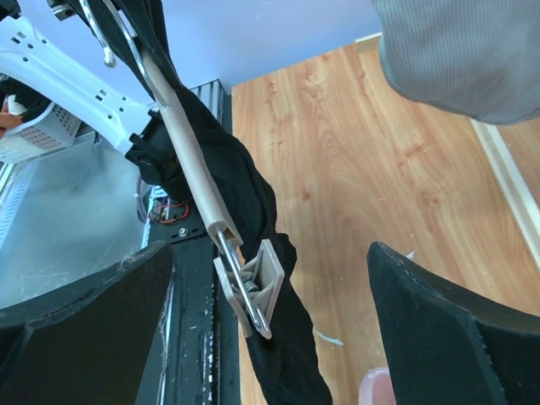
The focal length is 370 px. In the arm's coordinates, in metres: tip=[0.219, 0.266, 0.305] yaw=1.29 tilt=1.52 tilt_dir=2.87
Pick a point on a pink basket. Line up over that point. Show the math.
Pink basket: pixel (378, 380)
Going straight down, the gripper lands at: (276, 259)
Error right in the image ≈ 0.022 m
Error up in the image ≈ -0.010 m
Image right, in the arm's axes = (cos(yaw), sin(yaw)) = (cos(1.29), sin(1.29)) = (0.277, 0.961)
Image up, in the arm's axes = (-sin(yaw), cos(yaw)) = (-0.961, 0.277)
Move = error right · image right + error up · image up = 0.022 · (0.277, 0.961) + (-0.010) · (-0.961, 0.277) = (0.016, 0.018) m
Goal = tip + move = (0.219, 0.266) + (0.016, 0.018) = (0.235, 0.284) m
Distance to move = √(0.016² + 0.018²) = 0.024 m
Lined up already (within 0.02 m)? 0.024 ≥ 0.02, so no
